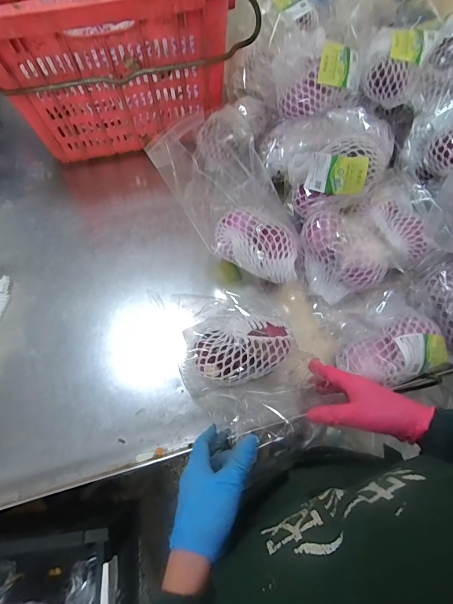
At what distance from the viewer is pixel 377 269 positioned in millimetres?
538

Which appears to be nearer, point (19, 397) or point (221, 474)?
point (221, 474)

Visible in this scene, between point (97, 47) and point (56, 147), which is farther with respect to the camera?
point (56, 147)

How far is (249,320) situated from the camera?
493mm

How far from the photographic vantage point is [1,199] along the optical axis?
2.235 feet

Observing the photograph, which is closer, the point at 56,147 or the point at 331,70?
the point at 331,70

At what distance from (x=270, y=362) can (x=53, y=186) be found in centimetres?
56.4

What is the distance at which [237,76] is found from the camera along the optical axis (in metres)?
0.605

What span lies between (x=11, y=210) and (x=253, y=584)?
28.49 inches

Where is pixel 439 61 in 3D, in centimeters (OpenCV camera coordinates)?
(41.5, -46.9, 66.2)

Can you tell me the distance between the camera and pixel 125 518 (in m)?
0.635

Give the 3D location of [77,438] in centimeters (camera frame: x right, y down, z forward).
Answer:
(-22.5, 20.7, 51.3)

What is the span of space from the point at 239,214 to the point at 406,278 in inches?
11.48

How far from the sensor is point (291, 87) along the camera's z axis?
61.0cm

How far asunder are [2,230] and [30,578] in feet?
2.134

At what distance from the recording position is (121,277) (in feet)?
1.996

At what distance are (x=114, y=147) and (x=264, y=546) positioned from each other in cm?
70.8

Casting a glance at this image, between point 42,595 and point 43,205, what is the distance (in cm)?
71.1

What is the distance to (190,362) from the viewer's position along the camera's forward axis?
0.524 m

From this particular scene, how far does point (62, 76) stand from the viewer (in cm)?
53.2

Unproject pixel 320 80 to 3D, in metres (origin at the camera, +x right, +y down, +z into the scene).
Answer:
(0.164, -0.388, 0.594)

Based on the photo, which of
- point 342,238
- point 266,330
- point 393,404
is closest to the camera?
point 393,404

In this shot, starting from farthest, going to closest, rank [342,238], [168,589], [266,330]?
[342,238] > [266,330] > [168,589]
